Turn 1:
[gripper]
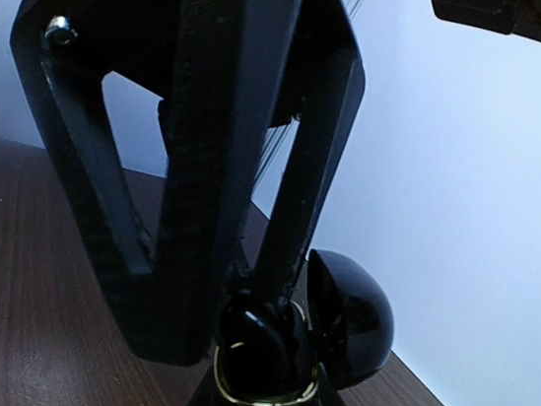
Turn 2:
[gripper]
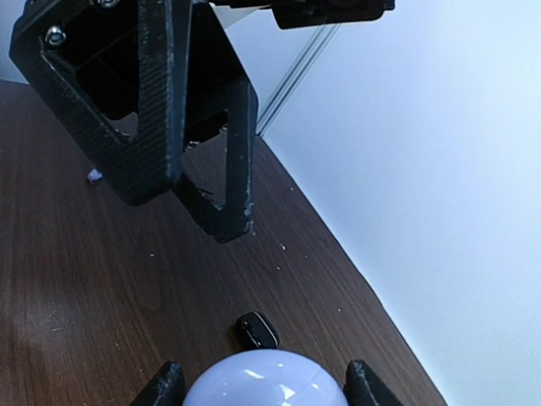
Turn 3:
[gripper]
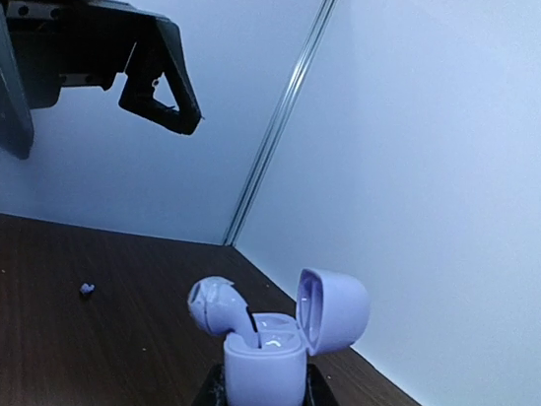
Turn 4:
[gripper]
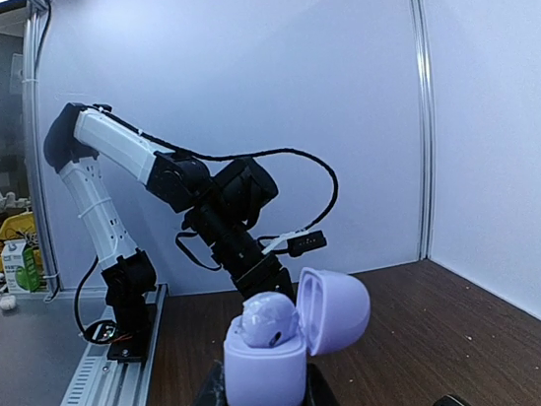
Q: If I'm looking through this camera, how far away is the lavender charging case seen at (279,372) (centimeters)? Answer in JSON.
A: {"value_cm": 6.8}
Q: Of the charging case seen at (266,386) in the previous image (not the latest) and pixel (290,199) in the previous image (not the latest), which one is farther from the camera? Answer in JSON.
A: {"value": "pixel (290,199) in the previous image (not the latest)"}
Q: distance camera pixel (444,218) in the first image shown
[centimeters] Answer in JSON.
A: {"value_cm": 56.9}
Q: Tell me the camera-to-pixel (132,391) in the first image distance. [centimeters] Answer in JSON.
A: {"value_cm": 24.7}
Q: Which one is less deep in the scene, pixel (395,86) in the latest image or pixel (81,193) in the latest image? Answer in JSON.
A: {"value": "pixel (81,193) in the latest image"}
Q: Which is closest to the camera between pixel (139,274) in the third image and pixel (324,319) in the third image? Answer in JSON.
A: {"value": "pixel (324,319) in the third image"}
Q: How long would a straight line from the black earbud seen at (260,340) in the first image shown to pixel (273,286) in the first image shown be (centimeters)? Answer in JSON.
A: {"value_cm": 1.3}
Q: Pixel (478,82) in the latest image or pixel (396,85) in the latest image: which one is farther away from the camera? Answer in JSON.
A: {"value": "pixel (396,85) in the latest image"}
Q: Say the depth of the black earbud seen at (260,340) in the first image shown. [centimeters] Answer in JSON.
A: {"value_cm": 6.8}
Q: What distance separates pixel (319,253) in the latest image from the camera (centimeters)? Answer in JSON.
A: {"value_cm": 84.4}
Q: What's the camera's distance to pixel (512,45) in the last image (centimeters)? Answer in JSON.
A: {"value_cm": 51.8}
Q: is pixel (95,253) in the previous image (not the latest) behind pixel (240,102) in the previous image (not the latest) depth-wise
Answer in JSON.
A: {"value": false}
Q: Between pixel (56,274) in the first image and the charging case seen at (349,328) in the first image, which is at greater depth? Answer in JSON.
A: {"value": "pixel (56,274) in the first image"}
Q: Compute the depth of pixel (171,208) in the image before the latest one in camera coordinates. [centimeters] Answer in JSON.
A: {"value_cm": 83.2}
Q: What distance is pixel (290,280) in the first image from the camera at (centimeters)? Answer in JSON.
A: {"value_cm": 7.7}
